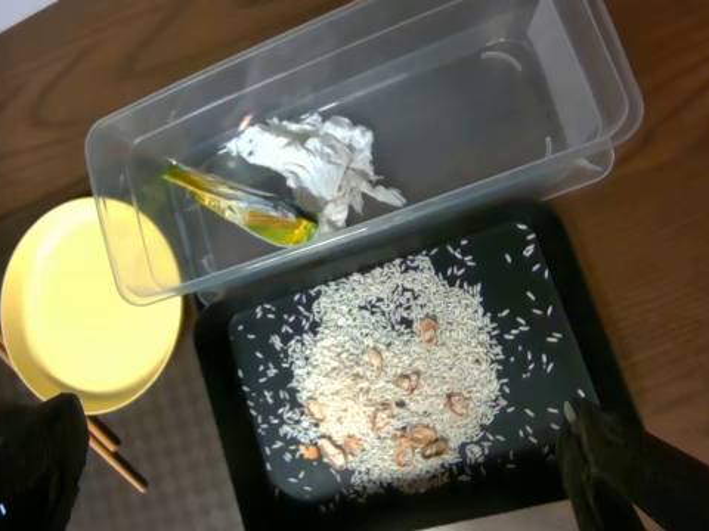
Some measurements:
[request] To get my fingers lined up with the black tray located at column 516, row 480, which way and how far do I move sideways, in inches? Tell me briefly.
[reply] It's 5.4 in right.
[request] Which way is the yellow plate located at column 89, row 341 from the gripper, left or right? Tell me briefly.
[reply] Should be left.
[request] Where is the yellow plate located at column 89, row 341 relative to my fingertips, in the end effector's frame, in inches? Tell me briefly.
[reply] Go 8.1 in left, 6.7 in down and 11.3 in forward.
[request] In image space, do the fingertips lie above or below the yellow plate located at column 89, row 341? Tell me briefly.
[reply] The fingertips appear below the yellow plate located at column 89, row 341 in the photo.
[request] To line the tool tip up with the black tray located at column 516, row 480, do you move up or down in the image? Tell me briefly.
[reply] That's a move down.
